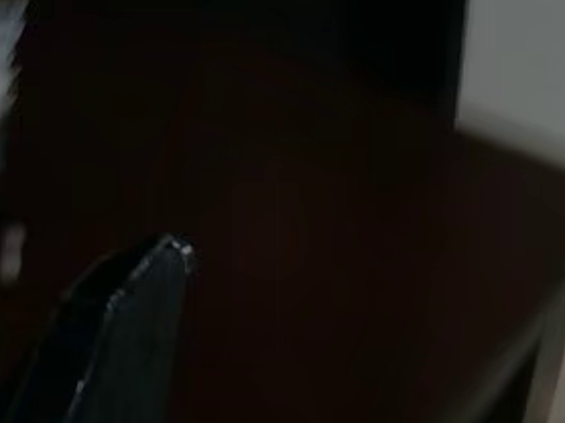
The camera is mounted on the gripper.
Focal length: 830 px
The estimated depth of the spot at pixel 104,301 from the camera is 8.9 cm.
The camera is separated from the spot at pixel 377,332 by 26.1 cm.
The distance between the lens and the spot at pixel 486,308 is 27.3 cm.
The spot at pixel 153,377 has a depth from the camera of 9.9 cm.
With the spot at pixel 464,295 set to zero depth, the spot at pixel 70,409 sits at -20.1 cm.
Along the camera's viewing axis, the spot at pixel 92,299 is 9.0 cm out.
